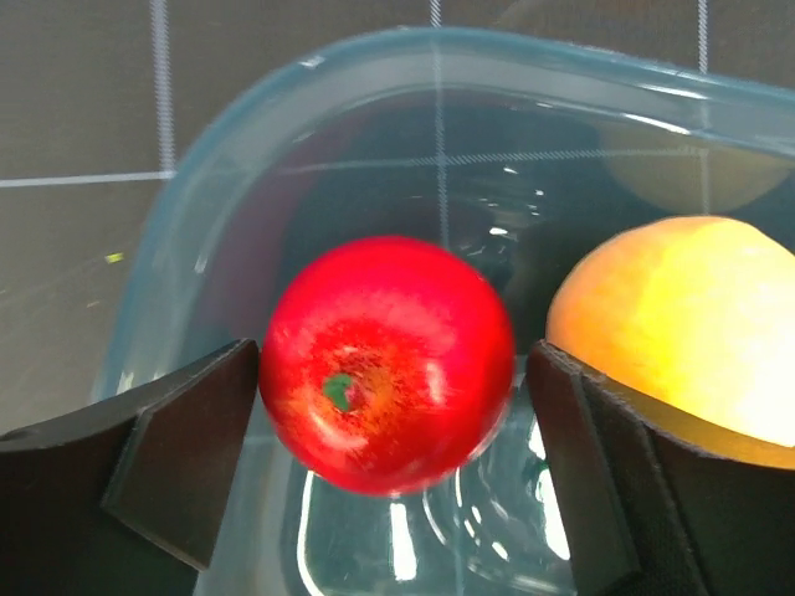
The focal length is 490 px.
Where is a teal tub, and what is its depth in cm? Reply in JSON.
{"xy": [435, 51], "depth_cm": 19.3}
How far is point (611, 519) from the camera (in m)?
0.092
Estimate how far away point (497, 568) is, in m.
0.199
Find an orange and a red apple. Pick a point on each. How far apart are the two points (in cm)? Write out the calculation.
Orange: at (683, 337), depth ≈ 12.7 cm
Red apple: at (388, 363), depth ≈ 12.5 cm
Gap across the image ≈ 7.8 cm
Depth gap = 12.7 - 12.5 = 0.2 cm
Straight-line distance = sqrt(gap across the image^2 + depth gap^2) = sqrt(7.8^2 + 0.2^2) = 7.8 cm
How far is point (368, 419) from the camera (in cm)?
12.5
